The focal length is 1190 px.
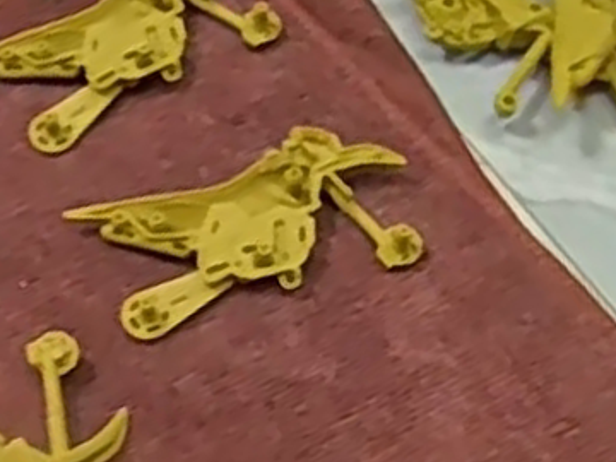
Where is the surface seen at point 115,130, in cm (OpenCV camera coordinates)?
(-6.6, -3.4, 40.5)

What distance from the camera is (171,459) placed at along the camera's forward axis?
34.8 cm

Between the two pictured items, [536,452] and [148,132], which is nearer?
[536,452]

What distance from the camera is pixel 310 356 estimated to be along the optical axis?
371 millimetres

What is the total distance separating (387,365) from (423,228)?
0.163 feet

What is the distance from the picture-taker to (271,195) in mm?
389

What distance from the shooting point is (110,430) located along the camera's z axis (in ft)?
1.130

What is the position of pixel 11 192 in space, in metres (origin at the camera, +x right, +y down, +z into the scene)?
(-0.100, -0.013, 0.391)

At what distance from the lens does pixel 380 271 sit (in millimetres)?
383

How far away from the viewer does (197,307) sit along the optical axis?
0.371 meters

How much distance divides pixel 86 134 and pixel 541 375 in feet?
0.553

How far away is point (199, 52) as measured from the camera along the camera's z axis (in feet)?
1.384

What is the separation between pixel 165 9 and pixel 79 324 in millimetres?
126

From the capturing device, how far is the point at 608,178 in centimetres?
41.7

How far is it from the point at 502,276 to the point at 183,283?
10.1 centimetres

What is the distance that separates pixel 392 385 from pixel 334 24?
14.0 cm

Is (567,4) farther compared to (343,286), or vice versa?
(567,4)

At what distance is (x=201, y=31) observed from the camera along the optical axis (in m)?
0.426

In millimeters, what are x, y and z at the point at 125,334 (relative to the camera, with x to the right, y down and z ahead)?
(-57, 32, 364)

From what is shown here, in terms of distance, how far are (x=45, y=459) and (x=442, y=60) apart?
0.205m
